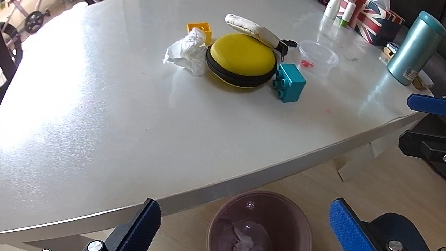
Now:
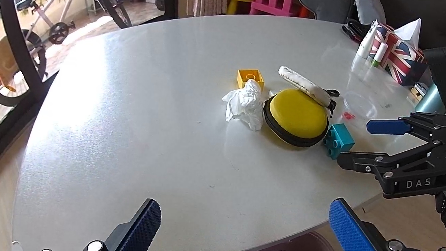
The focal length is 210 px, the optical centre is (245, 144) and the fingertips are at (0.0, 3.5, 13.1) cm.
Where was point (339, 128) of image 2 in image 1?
[287, 67]
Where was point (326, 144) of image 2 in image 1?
[276, 86]
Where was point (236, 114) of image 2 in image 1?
[175, 58]
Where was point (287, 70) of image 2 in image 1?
[232, 16]
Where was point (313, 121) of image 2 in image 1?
[258, 60]
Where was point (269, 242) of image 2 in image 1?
[210, 185]
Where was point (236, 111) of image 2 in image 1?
[176, 56]
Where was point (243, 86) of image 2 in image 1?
[190, 37]
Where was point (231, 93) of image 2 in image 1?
[176, 44]
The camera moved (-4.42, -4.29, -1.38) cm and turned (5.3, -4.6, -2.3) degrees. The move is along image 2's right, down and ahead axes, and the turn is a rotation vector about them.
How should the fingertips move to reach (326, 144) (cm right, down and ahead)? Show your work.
Match in image 1: (276, 86)
Lens distortion: small
Without the rotation = (276, 86) rotated by (-5.3, 4.6, 2.3) degrees = (295, 107)
Shift in y = 107 − 144 = -37 px
Pixels from centre = 107 − 144 = -37 px
Depth = (focal length × move down − pixels from centre × move ahead) / shift = (210 × (-4.29) − (-37) × (-1.38)) / (-37) = (-900.9 − 51.06) / (-37) = -951.96 / (-37) = 25.7 cm
Right of the camera ≈ 10.5 cm
Down from the camera ≈ -0.1 cm
Offset = (right, down, depth) − fingertips = (10.5, -0.1, 25.7) − (0.0, 3.5, 13.1) = (10.5, -3.6, 12.6) cm
Between the fingers? no
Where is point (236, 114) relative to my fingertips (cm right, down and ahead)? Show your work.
Match in image 1: (175, 58)
Lens distortion: too large to triangulate
Estimated depth ≈ 24.1 cm
Right of the camera = (x − centre x) × depth / focal length = (236 − 245) × 24.1 / 210 = -1.0 cm
Down from the camera = (y − centre y) × depth / focal length = (114 − 144) × 24.1 / 210 = -3.4 cm
Offset = (right, down, depth) − fingertips = (-1.0, -3.4, 24.1) − (0.0, 3.5, 13.1) = (-1.0, -6.9, 11.0) cm
Between the fingers? no
